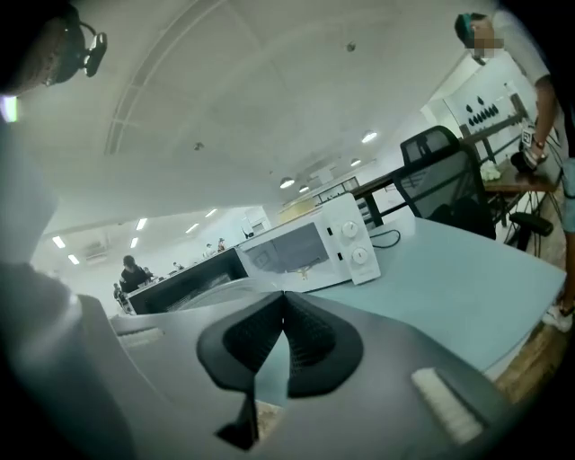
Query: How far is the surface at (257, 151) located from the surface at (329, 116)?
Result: Around 235 cm
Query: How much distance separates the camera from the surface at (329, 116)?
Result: Around 319 cm
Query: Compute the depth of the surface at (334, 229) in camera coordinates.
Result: Around 38 cm
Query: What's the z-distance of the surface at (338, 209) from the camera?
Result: Around 37 cm
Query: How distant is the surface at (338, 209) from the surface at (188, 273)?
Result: Around 46 cm
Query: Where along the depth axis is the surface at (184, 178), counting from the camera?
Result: Around 269 cm
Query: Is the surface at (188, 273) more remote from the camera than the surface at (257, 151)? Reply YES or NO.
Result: NO
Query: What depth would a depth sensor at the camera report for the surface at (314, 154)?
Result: Around 483 cm
